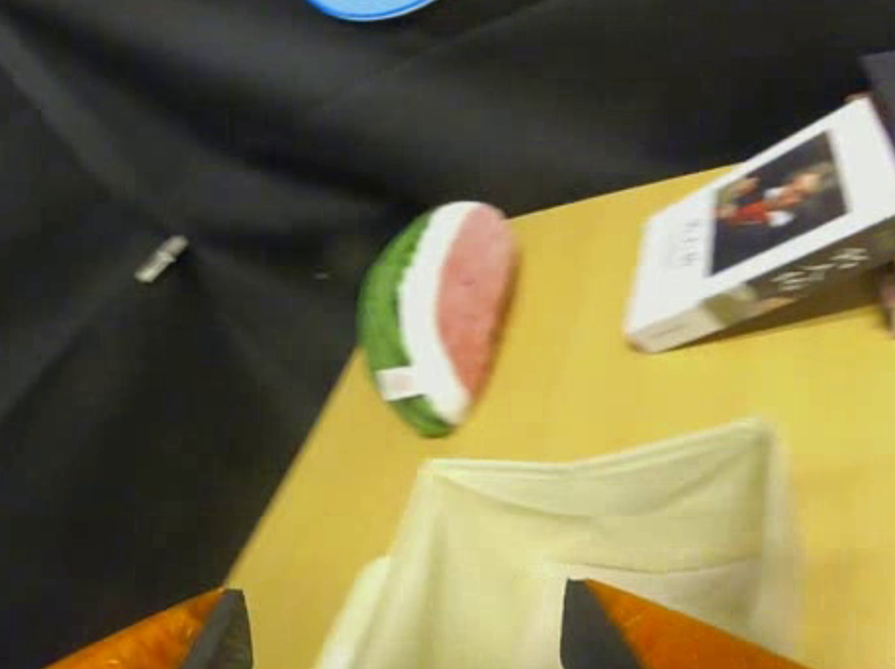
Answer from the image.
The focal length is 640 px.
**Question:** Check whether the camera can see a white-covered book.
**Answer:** yes

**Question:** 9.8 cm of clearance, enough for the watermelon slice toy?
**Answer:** no

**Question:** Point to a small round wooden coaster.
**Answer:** not visible

